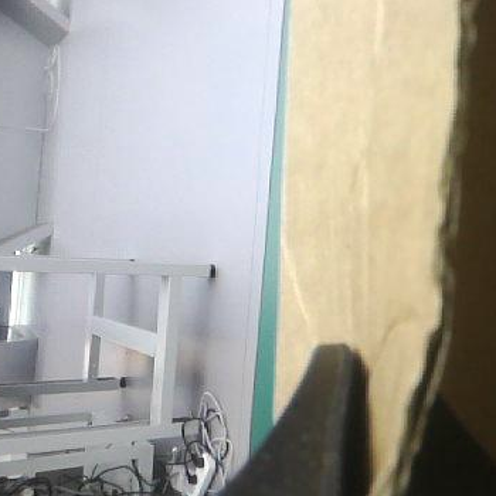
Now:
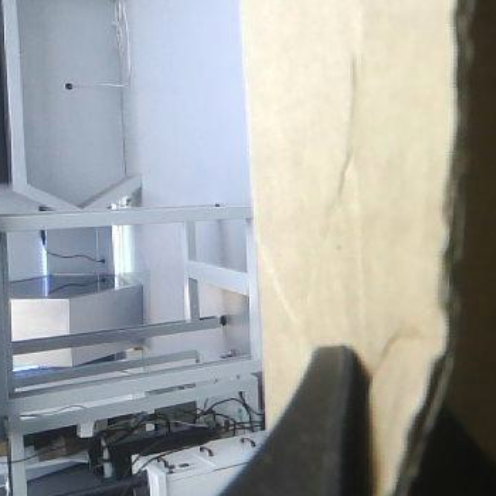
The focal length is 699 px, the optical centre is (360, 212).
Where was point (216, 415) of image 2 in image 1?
[103, 484]
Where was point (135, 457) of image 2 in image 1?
out of view
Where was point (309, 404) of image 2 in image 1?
on the gripper
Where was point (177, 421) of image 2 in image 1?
[61, 488]
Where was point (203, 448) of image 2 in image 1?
out of view
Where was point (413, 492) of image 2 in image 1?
on the gripper
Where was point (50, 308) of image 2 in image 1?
out of view
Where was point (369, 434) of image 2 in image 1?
on the gripper
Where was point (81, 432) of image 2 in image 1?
out of view
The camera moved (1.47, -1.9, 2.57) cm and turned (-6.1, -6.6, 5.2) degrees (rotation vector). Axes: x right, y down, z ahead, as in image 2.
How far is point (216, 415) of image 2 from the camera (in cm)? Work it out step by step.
Match in image 1: (103, 484)
Lens distortion: small
Without the rotation = (103, 484) rotated by (6.1, 6.6, -5.2) degrees = (219, 411)
Parallax in y = 411 - 415 = -4 px, too small to triangulate
Estimated depth ≈ 352.4 cm
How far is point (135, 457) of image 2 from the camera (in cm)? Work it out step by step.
Match in image 1: out of view, so can't triangulate
Estimated depth ≈ 325.3 cm
